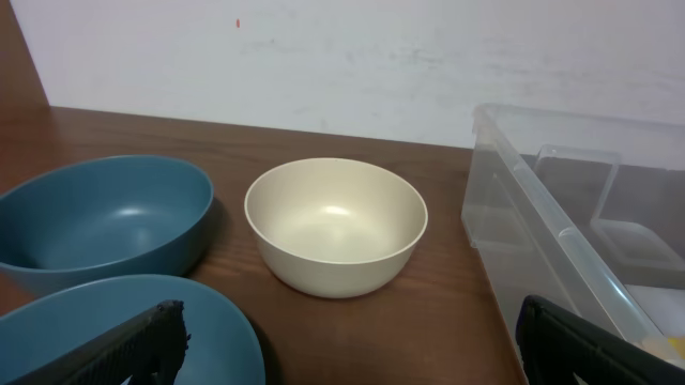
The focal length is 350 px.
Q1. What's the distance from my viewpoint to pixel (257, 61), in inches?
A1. 21.8 inches

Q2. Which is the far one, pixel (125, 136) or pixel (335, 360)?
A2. pixel (125, 136)

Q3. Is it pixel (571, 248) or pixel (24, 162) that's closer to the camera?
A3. pixel (571, 248)

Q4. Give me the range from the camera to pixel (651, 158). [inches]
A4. 15.4 inches

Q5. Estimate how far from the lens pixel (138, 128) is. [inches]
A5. 22.3 inches

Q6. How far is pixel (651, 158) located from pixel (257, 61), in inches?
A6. 21.4 inches

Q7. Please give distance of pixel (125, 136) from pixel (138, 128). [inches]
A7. 1.3 inches

